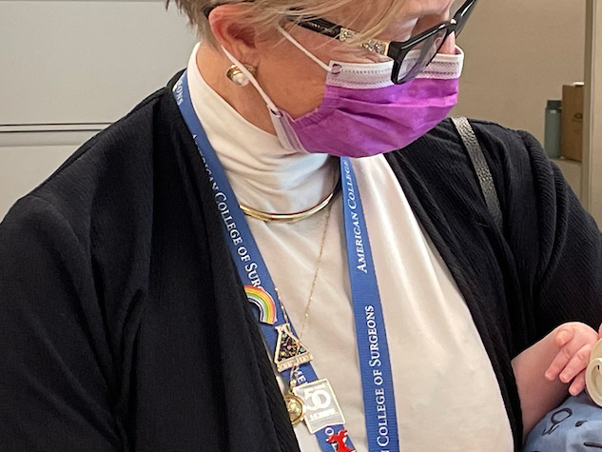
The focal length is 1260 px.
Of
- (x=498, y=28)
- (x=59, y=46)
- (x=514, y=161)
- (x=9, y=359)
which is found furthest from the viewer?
(x=498, y=28)

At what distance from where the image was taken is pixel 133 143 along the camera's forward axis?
1.19m

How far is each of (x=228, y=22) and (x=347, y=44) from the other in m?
0.11

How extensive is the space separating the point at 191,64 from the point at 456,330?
0.38 metres

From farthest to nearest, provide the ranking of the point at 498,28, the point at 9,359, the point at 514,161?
the point at 498,28 > the point at 514,161 > the point at 9,359

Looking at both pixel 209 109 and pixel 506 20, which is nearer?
pixel 209 109

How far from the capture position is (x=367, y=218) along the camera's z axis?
125 centimetres

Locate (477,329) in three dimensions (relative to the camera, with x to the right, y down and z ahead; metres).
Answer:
(0.17, 0.10, 1.24)

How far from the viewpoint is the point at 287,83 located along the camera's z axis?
1.19 m

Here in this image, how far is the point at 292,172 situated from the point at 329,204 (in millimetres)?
65

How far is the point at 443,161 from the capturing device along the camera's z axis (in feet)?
4.28

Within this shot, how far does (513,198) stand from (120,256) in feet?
1.38

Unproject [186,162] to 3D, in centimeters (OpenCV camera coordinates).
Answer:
(-11, -6, 119)

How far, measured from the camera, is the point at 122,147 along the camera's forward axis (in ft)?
3.88

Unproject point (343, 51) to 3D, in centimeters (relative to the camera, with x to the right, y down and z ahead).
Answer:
(4, -16, 118)

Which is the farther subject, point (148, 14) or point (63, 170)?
point (148, 14)

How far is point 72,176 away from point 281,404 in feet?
0.90

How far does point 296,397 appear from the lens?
117 cm

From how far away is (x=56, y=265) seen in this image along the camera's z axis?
42.3 inches

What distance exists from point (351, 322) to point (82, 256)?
27cm

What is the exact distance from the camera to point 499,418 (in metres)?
1.25

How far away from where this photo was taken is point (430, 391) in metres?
1.20

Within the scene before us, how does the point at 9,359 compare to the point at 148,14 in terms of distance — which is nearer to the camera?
the point at 9,359
